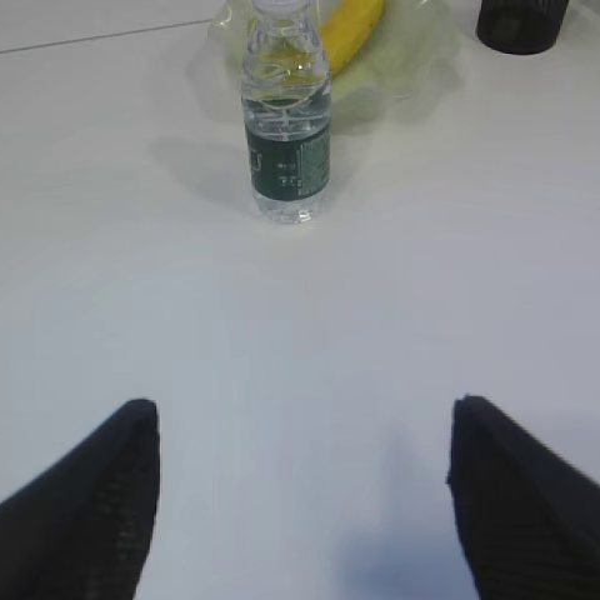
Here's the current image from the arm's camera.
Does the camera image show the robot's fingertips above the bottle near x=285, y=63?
no

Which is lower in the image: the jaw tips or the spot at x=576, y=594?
the spot at x=576, y=594

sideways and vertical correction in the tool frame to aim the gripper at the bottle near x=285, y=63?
left by 0.8 centimeters, up by 6.1 centimeters

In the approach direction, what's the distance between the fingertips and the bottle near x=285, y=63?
29.0 centimeters

